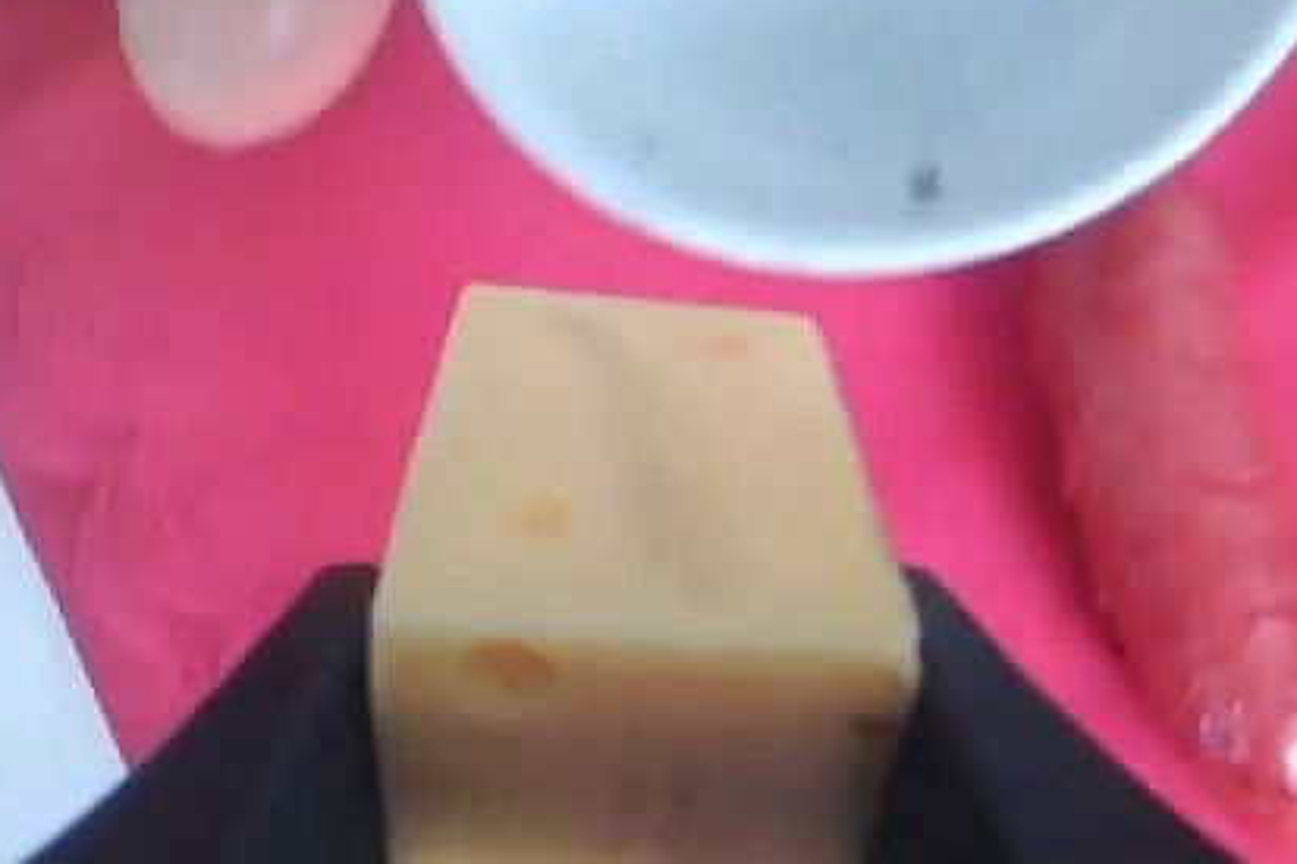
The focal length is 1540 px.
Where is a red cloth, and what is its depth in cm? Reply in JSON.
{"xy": [193, 340], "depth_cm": 26.0}
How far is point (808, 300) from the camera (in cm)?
24.5
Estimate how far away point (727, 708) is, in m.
0.095
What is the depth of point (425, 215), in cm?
25.8
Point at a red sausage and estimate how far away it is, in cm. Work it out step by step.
Pixel: (1204, 579)
Opposite edges: (1086, 572), (1288, 505)
Size in the image = sqrt((1288 - 1086)^2 + (572 - 505)^2) = 213 px
Real size ≈ 2.8 cm
Distance = focal length * real size / size in the image = 1540 * 2.8 / 213 = 20.2 cm
